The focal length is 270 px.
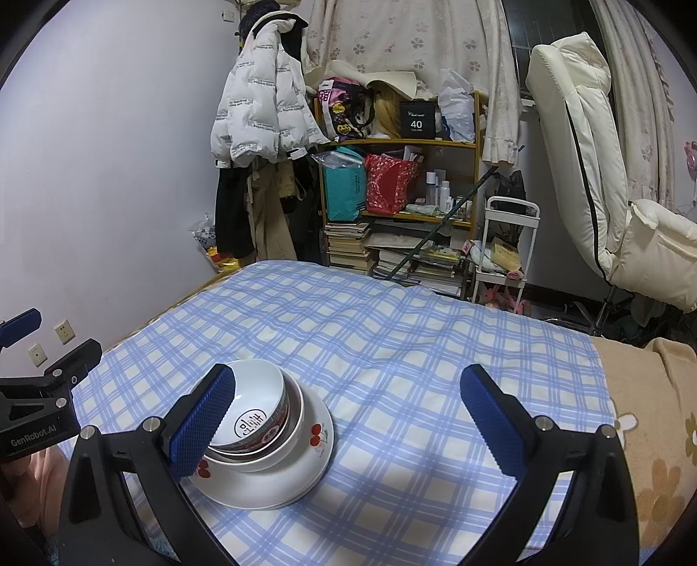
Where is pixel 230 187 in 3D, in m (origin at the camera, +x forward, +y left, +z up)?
(1.081, 0.536, 0.461)

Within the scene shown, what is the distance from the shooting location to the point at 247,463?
7.57 inches

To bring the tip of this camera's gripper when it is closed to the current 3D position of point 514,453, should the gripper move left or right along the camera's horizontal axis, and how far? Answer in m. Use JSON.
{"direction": "right", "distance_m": 0.048}

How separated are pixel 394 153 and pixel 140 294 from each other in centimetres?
134.8

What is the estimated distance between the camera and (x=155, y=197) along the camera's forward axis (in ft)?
3.24

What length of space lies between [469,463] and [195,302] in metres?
0.63

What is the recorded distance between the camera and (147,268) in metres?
1.04

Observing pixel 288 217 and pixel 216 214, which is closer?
pixel 216 214

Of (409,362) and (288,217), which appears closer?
(409,362)

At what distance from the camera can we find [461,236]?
1.08 metres

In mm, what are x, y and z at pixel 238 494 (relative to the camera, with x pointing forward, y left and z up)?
(202, 114, -216)

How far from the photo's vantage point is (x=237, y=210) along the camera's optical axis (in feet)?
3.71

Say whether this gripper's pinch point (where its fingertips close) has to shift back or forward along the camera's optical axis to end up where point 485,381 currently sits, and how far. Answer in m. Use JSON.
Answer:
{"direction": "back", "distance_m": 0.044}

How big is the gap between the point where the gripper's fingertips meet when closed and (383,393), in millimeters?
234

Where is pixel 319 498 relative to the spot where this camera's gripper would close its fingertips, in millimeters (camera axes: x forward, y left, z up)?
(87, 31, -182)

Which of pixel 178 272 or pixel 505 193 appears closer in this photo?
pixel 505 193

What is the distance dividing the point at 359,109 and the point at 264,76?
16.93 inches

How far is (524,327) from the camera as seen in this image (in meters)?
0.43

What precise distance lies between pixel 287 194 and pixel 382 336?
0.99 meters

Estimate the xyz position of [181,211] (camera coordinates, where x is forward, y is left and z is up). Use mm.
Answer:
(1128, 839, 391)

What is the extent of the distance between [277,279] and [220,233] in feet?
2.43

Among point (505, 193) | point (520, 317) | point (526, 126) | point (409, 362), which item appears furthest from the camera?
point (526, 126)

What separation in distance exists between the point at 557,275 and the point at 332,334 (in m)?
1.33

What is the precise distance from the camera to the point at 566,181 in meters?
0.58

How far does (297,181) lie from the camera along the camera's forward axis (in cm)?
124.5

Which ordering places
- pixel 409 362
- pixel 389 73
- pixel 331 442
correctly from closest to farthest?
pixel 331 442
pixel 409 362
pixel 389 73

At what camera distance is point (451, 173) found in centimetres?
111.3
